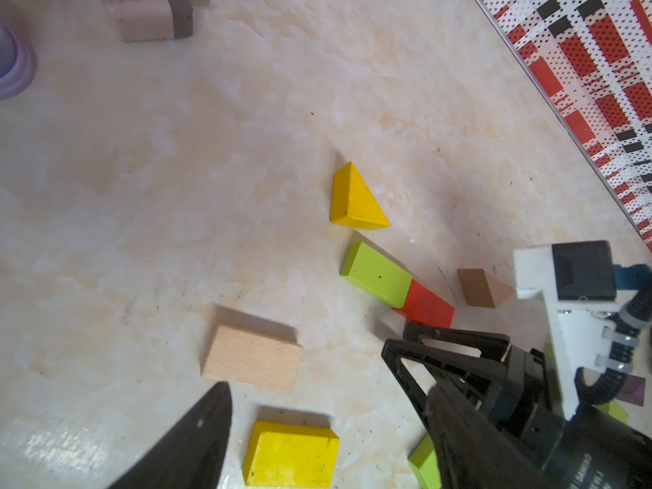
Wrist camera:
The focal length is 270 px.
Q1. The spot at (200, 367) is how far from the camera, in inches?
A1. 7.0

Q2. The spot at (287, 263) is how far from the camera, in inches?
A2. 8.2

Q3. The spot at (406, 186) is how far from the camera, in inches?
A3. 10.5

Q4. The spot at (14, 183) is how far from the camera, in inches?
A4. 5.7

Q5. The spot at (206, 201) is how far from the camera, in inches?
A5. 7.3

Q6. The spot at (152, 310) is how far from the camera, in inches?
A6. 6.6

